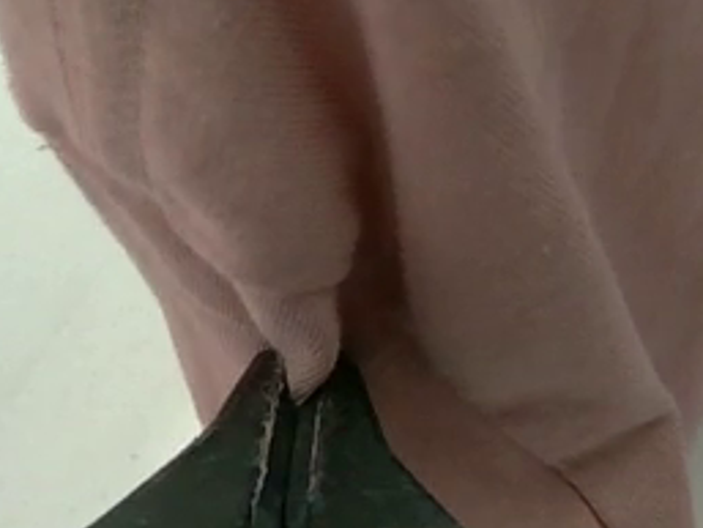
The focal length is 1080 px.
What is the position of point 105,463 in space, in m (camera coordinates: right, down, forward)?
(-0.127, 0.103, 0.552)

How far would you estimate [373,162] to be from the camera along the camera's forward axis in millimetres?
134

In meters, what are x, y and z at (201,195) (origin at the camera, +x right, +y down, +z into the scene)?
(-0.017, -0.008, 0.124)

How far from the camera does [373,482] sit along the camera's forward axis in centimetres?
9.7

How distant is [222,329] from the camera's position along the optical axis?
145 millimetres

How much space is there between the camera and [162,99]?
0.12m

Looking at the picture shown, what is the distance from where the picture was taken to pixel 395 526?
87 mm

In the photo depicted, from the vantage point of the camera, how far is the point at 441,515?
0.295ft

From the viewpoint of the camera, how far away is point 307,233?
129 mm

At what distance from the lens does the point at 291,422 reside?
0.383 feet

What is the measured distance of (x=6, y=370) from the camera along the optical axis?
0.60m
